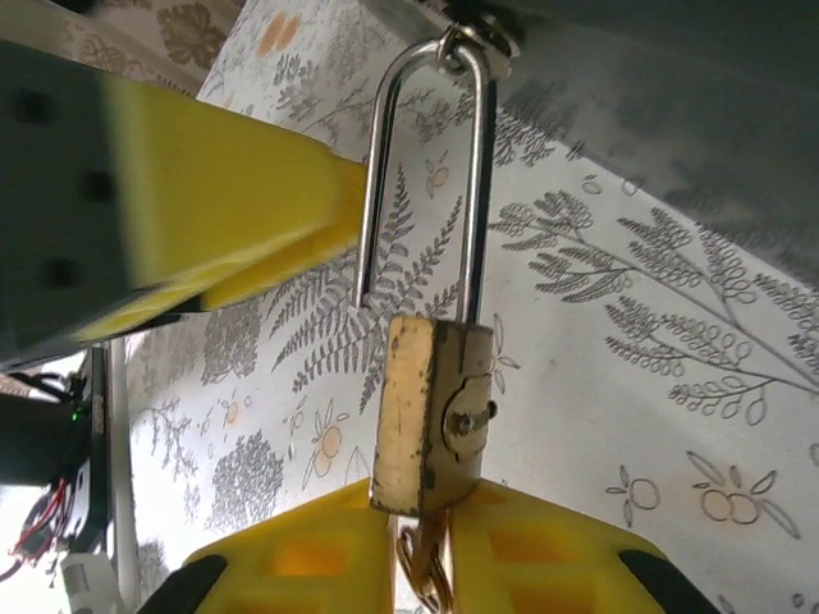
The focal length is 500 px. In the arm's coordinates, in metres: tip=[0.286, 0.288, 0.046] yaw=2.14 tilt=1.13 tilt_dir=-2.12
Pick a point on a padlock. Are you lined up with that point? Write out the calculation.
Padlock: at (429, 409)
Where the gripper would land if lowered vertically: (521, 511)
Error right in the image ~ 0.023 m (as if seen from straight overhead; perspective puts the point's pixel left of the landing spot)
Error up in the image ~ 0.007 m
Image right, in the arm's axes = (cos(yaw), sin(yaw)) = (cos(2.14), sin(2.14)) = (-0.539, 0.842)
Image up, in the arm's axes = (-sin(yaw), cos(yaw)) = (-0.842, -0.539)
Move = error right * image right + error up * image up = 0.023 * (-0.539, 0.842) + 0.007 * (-0.842, -0.539) = (-0.018, 0.016) m
New position = tip + move = (0.286, 0.288) + (-0.018, 0.016) = (0.268, 0.304) m
Distance to move = sqrt((-0.018)**2 + 0.016**2) = 0.024 m
Lined up (within 0.02 m)? 0.024 >= 0.02, so no
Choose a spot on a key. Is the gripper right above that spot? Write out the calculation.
Key: at (426, 564)
Where the gripper would land if lowered vertically: (521, 511)
Error right in the image ~ 0.008 m (as if seen from straight overhead; perspective puts the point's pixel left of the landing spot)
Error up in the image ~ -0.012 m
Image right, in the arm's axes = (cos(yaw), sin(yaw)) = (cos(2.14), sin(2.14)) = (-0.539, 0.842)
Image up, in the arm's axes = (-sin(yaw), cos(yaw)) = (-0.842, -0.539)
Move = error right * image right + error up * image up = 0.008 * (-0.539, 0.842) + (-0.012) * (-0.842, -0.539) = (0.006, 0.013) m
New position = tip + move = (0.286, 0.288) + (0.006, 0.013) = (0.292, 0.301) m
Distance to move = sqrt(0.006**2 + 0.013**2) = 0.014 m
Lined up (within 0.02 m)? 0.014 < 0.02, so yes
